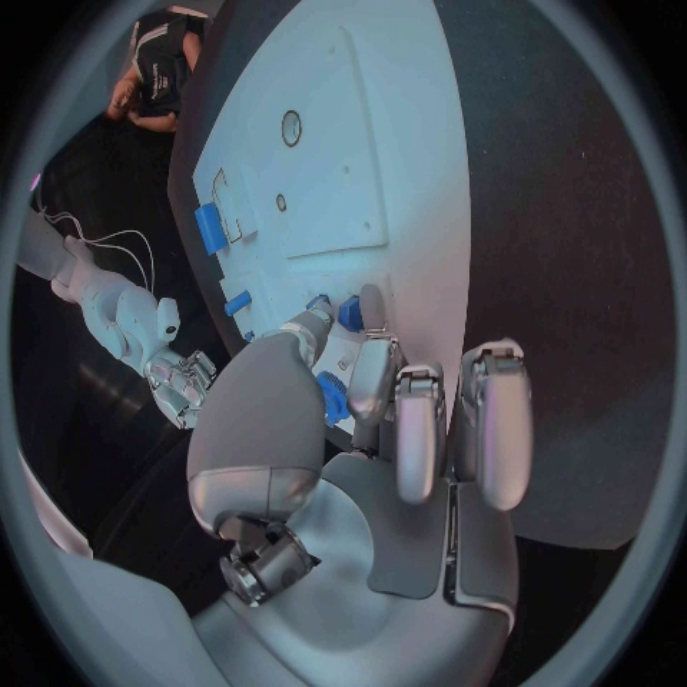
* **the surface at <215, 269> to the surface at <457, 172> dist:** 0.45 m.
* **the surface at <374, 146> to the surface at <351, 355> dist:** 0.15 m.
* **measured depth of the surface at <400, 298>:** 0.14 m.
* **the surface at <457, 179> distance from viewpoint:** 0.08 m.
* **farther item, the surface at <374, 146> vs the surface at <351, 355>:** The surface at <351, 355>.
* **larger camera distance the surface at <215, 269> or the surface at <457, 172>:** The surface at <215, 269>.
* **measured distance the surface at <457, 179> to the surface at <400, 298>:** 0.07 m.
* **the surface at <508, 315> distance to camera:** 0.10 m.
